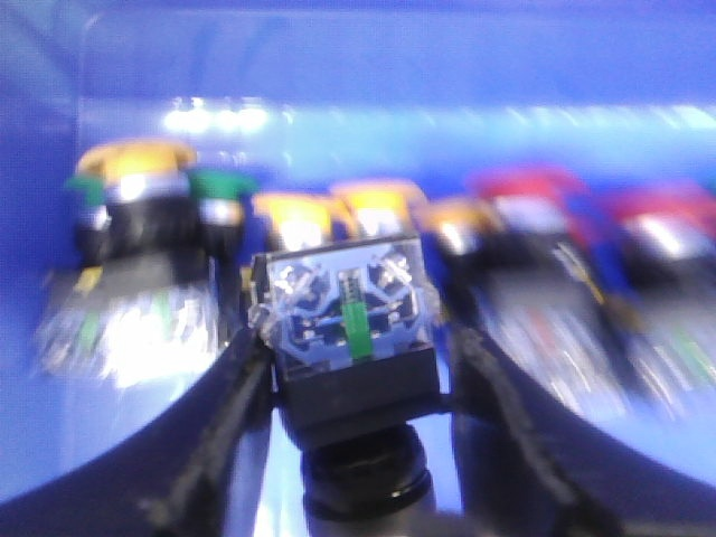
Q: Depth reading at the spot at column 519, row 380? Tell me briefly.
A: The depth is 9.1 centimetres.
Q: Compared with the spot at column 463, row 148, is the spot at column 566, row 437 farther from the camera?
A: no
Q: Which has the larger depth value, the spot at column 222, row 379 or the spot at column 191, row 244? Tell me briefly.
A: That's the spot at column 191, row 244.
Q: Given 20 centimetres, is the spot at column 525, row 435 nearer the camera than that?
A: yes
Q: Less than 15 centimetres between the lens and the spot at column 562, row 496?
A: yes
